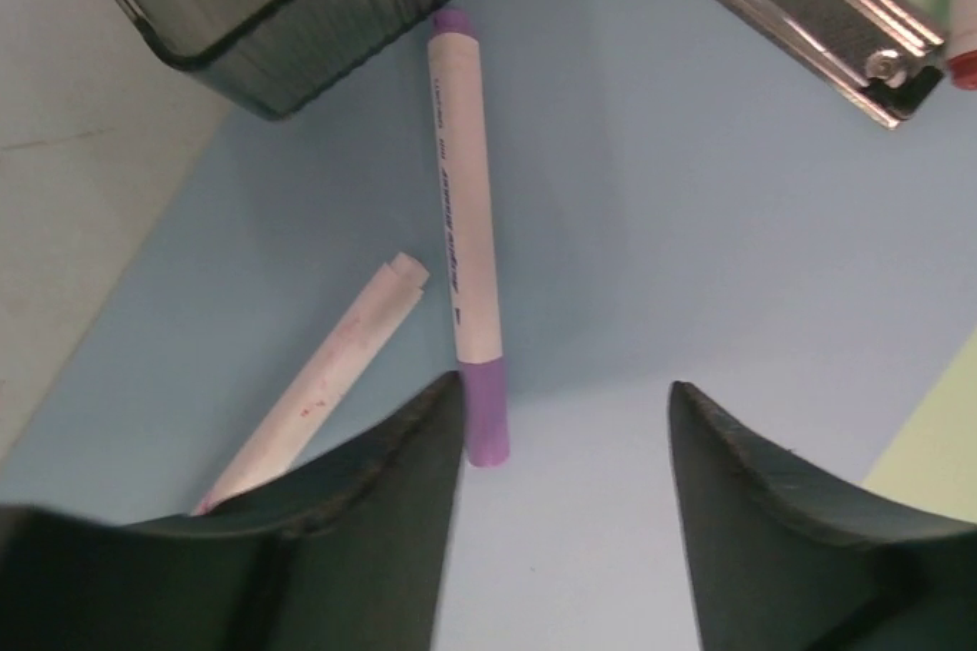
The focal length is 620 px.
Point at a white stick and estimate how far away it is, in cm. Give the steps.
Pixel: (328, 371)
Endpoints: (295, 378), (334, 409)
Size in the image = √((334 - 295)² + (409 - 378)²) = 50 px
Physical size ≈ 1.3 cm
Depth = focal length · physical size / size in the image = 620 · 1.3 / 50 = 16.1 cm
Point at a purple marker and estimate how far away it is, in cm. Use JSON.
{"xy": [462, 249], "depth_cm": 16.8}
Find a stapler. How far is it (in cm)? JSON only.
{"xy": [833, 35], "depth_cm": 17.2}
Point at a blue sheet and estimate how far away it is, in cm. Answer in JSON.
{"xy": [734, 249], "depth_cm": 18.2}
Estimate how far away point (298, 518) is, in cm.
7.1
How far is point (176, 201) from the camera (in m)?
0.162
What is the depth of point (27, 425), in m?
0.164
